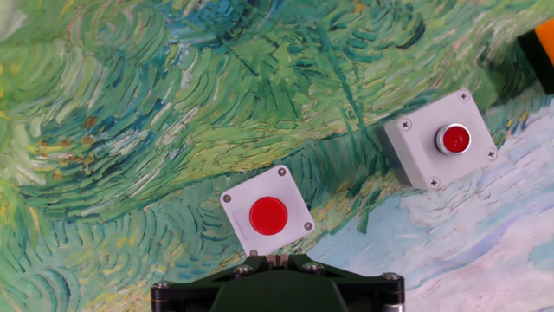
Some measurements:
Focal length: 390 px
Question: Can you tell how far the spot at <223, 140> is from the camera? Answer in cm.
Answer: Depth: 43.5 centimeters.

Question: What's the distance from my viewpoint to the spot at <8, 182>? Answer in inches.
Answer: The depth is 16.7 inches.

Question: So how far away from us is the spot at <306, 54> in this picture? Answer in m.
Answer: It's roughly 0.438 meters from the lens.

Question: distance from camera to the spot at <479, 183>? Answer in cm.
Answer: I'd estimate 44.6 centimeters.

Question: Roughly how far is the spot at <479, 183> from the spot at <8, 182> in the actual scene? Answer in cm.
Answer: ~52.2 centimeters

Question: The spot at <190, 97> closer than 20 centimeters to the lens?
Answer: No

